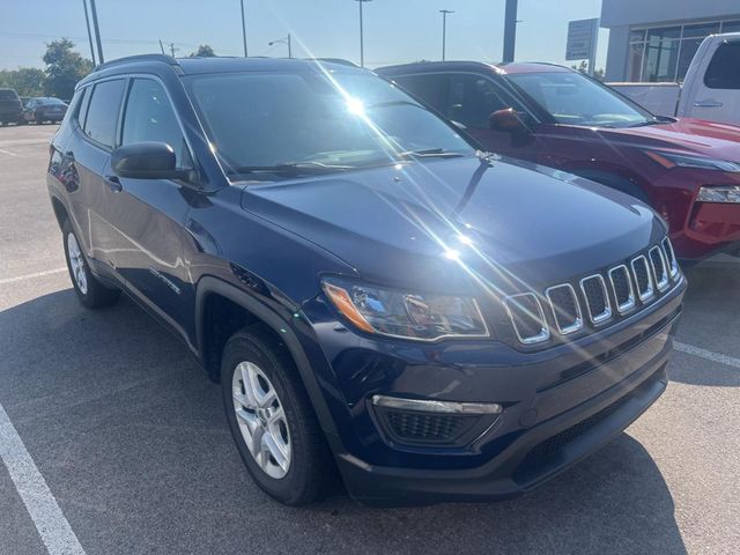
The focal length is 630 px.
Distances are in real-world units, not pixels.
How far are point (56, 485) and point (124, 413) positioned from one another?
24.2 inches

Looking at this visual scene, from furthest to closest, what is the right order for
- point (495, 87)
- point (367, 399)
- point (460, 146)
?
point (495, 87) → point (460, 146) → point (367, 399)

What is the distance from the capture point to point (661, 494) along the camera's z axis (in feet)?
8.53

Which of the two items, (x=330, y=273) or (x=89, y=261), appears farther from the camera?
(x=89, y=261)

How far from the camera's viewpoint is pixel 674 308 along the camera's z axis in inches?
104

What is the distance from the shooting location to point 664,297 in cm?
255

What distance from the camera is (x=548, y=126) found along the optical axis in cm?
512

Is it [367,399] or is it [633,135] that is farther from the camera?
[633,135]

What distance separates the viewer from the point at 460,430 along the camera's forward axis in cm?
202

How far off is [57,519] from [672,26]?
80.1 feet

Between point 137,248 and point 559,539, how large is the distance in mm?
2520

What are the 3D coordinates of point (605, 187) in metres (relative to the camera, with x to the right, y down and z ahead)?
(1.18, -0.45, 3.14)

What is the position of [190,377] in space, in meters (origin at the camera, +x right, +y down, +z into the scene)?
(-1.07, 0.60, 3.74)

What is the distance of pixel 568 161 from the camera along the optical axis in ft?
16.1

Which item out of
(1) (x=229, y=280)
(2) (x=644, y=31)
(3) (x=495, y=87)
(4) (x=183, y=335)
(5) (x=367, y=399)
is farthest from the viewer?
(2) (x=644, y=31)

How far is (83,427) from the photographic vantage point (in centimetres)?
322

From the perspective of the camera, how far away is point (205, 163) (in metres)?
2.82

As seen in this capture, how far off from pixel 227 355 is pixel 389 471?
3.15 feet

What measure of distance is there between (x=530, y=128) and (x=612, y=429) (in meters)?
3.41

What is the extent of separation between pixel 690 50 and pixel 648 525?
2295 centimetres

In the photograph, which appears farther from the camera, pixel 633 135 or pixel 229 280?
pixel 633 135

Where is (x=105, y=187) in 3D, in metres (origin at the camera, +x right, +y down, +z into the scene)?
(-1.60, -0.54, 3.80)

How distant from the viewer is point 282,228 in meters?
2.36
